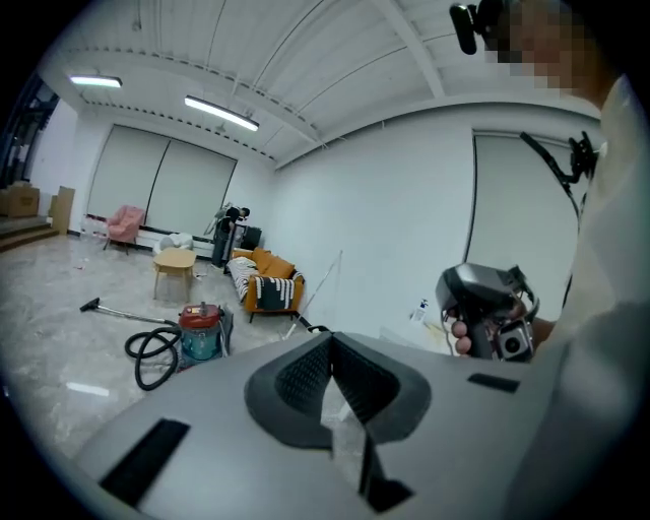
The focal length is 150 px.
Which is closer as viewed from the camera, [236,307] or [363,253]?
[363,253]

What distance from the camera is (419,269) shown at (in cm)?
108.7

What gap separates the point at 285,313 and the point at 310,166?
2.53 meters

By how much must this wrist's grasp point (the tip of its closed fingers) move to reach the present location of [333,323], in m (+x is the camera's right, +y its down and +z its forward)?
(0.062, 0.654, 1.500)

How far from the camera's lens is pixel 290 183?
2944 millimetres

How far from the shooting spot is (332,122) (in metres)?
1.86

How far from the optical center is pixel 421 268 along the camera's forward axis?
42.40 inches

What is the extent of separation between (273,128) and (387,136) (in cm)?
212.1

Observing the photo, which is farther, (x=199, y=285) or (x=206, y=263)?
(x=206, y=263)

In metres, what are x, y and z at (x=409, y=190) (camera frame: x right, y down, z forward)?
(0.740, -0.619, 1.215)

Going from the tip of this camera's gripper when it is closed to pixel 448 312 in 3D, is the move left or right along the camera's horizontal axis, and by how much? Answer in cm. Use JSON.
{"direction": "right", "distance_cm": 12.0}

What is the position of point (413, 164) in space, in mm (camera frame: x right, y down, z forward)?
(817, -900, 1201)

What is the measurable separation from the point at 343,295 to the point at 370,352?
5.049ft

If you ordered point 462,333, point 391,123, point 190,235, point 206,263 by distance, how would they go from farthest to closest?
point 206,263 → point 190,235 → point 391,123 → point 462,333

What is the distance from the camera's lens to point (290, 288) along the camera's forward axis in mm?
1853

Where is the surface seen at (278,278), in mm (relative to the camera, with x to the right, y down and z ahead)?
(-578, 235, 1775)

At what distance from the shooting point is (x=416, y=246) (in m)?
1.13

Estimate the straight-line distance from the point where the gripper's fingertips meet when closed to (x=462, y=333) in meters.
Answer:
0.13

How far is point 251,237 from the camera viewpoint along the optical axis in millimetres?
3175

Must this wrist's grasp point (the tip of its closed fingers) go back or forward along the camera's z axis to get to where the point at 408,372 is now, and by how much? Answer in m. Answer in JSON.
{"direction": "back", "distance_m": 0.052}

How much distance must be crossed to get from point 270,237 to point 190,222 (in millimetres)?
2101

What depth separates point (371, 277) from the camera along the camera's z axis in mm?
1383

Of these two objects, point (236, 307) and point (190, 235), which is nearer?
point (236, 307)

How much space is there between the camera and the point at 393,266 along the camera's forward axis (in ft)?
4.09

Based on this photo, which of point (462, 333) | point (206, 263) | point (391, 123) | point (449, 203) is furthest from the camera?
point (206, 263)

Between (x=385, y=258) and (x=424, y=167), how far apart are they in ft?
3.01

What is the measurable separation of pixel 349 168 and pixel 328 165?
1.661 feet
